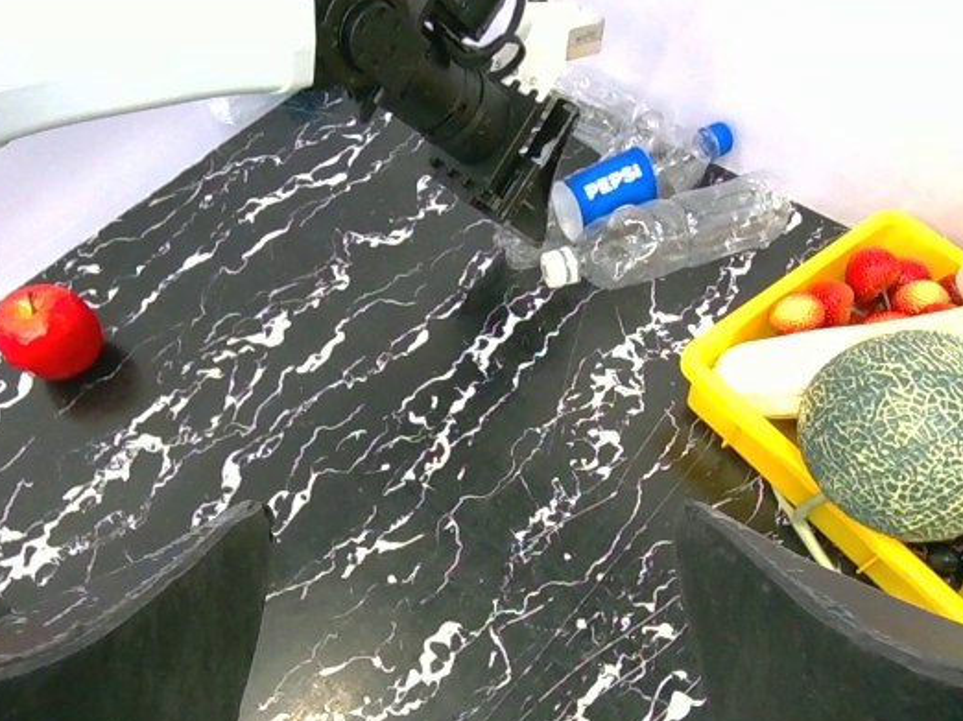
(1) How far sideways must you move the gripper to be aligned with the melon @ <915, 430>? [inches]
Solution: Right by 8.8 in
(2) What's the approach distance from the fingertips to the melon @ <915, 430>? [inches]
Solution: 6.0 in
